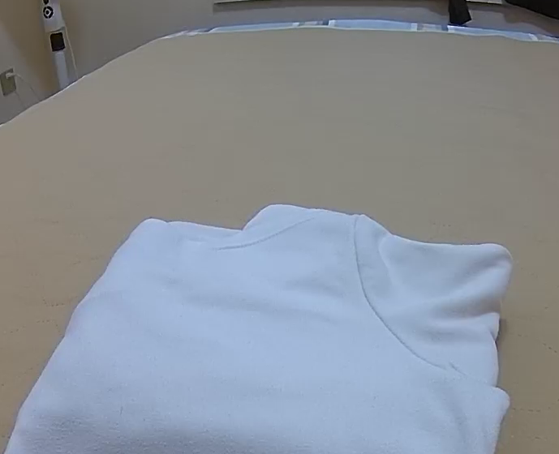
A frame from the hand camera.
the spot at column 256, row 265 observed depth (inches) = 16
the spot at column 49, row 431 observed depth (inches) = 11
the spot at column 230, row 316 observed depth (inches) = 14
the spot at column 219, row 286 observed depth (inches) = 15
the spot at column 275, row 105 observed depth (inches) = 35
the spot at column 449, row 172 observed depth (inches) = 25
